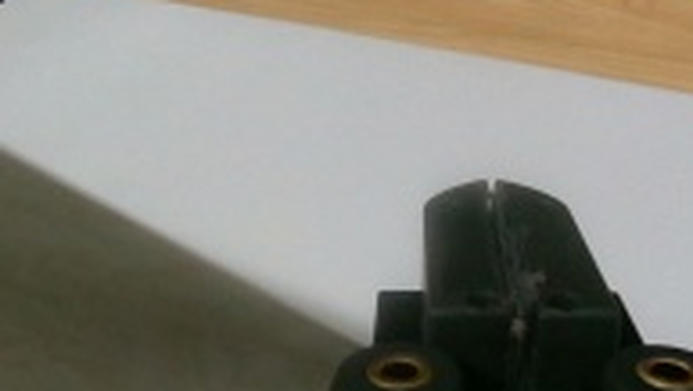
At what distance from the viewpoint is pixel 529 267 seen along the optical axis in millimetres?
88

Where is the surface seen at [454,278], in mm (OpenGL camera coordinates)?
(12, -9, -87)

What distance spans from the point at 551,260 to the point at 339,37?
0.33 m

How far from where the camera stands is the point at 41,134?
1.418ft

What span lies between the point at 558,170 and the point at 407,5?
0.620ft

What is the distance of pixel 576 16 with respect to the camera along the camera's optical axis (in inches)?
15.26

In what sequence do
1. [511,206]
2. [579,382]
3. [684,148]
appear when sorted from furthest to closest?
[684,148] > [511,206] > [579,382]

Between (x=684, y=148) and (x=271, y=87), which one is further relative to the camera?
(x=271, y=87)

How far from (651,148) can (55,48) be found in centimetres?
37.1

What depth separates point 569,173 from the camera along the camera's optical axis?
287mm

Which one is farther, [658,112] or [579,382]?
[658,112]

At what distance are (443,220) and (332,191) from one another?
0.22 meters

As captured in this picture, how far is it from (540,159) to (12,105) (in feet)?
1.04

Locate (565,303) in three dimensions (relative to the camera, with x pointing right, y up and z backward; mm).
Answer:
(23, -11, -81)

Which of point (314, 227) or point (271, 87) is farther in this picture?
point (271, 87)

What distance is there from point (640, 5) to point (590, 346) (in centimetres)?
34.0

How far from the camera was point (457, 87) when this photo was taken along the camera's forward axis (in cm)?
34.5

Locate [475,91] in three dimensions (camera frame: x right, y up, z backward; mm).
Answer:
(57, 45, -338)

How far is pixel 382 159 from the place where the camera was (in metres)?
0.33

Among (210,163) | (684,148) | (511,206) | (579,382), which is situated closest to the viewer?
(579,382)

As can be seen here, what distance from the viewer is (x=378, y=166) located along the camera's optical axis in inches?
12.79

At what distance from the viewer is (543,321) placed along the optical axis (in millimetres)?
78

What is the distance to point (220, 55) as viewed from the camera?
0.43 m
